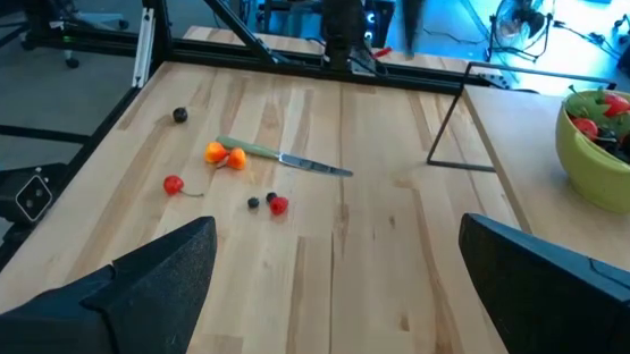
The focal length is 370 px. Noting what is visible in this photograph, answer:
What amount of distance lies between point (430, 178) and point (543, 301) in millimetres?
518

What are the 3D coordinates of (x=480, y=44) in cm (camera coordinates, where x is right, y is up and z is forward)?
(135.8, 108.5, 301.3)

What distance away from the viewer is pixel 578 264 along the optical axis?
7.6cm

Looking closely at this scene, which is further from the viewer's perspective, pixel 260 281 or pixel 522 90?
pixel 522 90

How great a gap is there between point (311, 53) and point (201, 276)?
758 millimetres

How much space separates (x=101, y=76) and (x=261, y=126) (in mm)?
2042

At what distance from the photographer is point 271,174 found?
0.550 metres

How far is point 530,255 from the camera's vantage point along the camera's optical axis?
0.083 metres

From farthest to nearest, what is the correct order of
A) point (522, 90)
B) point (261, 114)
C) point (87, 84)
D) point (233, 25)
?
point (87, 84)
point (522, 90)
point (233, 25)
point (261, 114)

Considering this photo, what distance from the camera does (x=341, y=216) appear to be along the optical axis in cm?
50.6

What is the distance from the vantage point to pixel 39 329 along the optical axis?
46mm

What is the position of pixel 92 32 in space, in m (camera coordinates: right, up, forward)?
(-0.468, 0.305, 0.764)

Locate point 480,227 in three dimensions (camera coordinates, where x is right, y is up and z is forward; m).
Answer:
(0.047, -0.014, 0.104)

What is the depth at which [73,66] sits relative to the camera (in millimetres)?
2249

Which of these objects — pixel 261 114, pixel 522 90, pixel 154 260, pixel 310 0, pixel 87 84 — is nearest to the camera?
pixel 154 260

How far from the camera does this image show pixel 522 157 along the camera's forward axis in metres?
0.401

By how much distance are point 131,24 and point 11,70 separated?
29.78 inches

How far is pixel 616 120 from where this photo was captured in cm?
34.8

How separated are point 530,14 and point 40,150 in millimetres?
3473

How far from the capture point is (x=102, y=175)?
0.511 meters

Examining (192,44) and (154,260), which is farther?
(192,44)

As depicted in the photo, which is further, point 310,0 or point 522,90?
point 522,90

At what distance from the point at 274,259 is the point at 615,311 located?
1.319 ft
